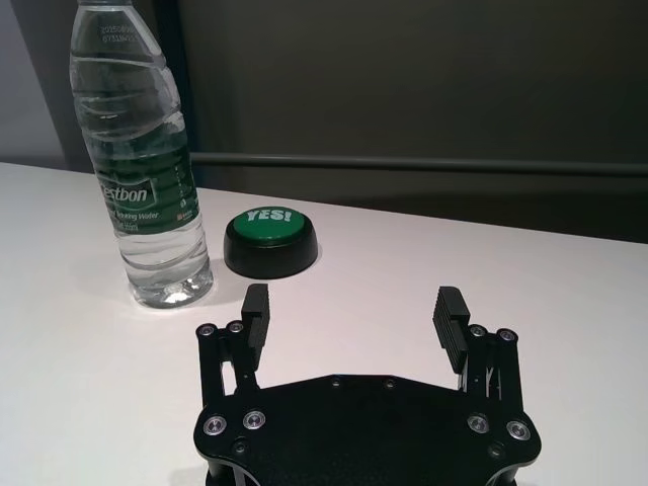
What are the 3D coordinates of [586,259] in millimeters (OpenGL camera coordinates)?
(240, -11, -365)

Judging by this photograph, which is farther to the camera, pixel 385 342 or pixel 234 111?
pixel 234 111

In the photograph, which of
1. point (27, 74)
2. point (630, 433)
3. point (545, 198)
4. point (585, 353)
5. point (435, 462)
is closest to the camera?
point (435, 462)

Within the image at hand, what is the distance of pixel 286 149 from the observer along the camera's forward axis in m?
0.926

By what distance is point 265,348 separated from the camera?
0.888 feet

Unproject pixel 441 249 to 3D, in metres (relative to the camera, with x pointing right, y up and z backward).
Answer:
(0.111, -0.002, -0.383)

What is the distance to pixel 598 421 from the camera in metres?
0.221

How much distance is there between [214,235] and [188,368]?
0.179 metres

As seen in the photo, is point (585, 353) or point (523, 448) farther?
point (585, 353)

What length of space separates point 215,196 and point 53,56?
0.329 m

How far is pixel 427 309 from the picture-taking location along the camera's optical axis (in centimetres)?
30.6

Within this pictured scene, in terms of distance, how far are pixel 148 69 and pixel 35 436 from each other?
0.215 m

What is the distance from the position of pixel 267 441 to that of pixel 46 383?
222 millimetres

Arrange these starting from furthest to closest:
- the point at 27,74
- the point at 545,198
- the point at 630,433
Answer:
the point at 545,198
the point at 27,74
the point at 630,433

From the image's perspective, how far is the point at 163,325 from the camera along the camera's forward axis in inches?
11.45

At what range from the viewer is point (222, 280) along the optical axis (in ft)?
1.113

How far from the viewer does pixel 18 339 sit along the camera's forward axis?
0.278m

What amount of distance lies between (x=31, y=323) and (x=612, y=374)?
402 mm

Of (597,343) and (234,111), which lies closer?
(597,343)

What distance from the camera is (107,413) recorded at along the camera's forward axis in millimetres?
226

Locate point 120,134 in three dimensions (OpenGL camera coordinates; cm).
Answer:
(-12.3, 6.8, -23.8)

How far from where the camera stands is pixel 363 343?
27.5 centimetres

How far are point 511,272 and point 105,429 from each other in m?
0.322
